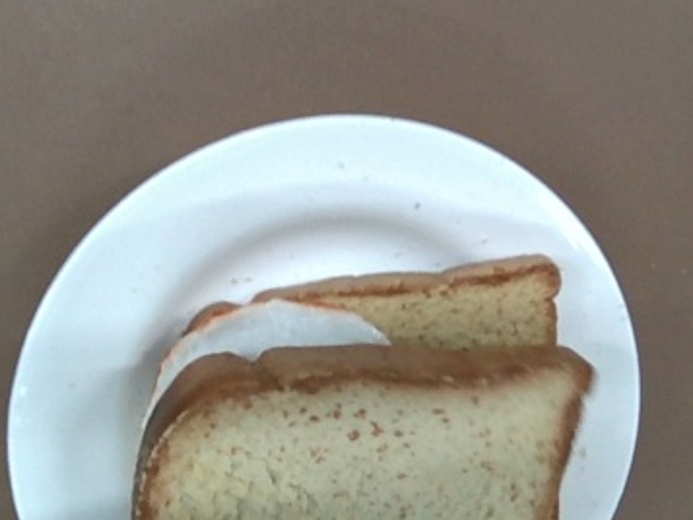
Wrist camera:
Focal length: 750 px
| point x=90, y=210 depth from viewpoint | 10.6 inches |
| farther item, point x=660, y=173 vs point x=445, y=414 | point x=660, y=173 |
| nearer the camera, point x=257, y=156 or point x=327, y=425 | point x=327, y=425 |
